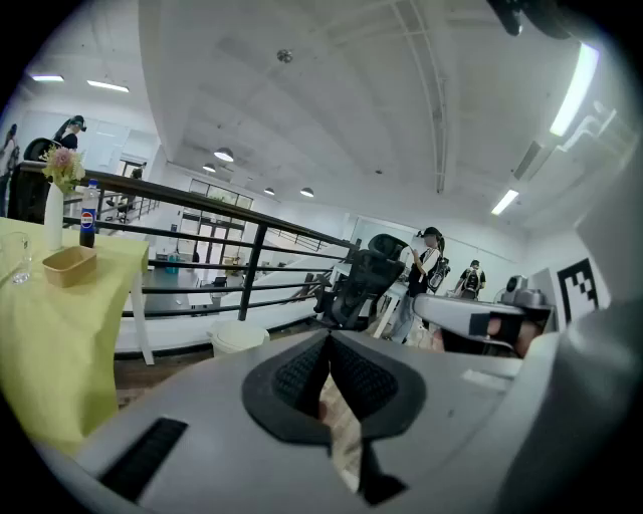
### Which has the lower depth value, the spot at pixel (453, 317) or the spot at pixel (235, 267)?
spot at pixel (453, 317)

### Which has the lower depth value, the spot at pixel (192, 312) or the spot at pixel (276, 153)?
spot at pixel (192, 312)

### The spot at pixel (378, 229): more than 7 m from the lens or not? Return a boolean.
false

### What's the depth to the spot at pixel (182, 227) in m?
4.9

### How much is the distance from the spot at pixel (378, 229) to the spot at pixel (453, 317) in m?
5.4

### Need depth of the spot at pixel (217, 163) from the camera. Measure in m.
4.6

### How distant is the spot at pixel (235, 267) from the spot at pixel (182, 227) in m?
6.6

